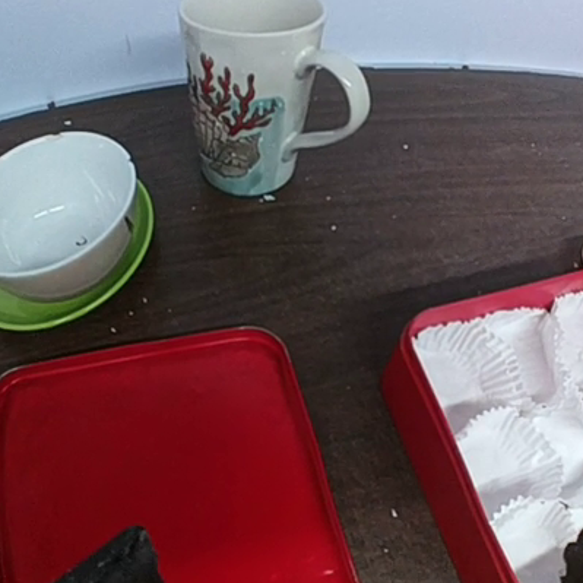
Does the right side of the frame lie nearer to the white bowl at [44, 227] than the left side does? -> no
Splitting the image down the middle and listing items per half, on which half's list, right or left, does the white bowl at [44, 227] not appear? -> right
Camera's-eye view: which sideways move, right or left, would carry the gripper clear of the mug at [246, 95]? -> right
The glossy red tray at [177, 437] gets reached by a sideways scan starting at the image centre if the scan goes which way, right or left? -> left
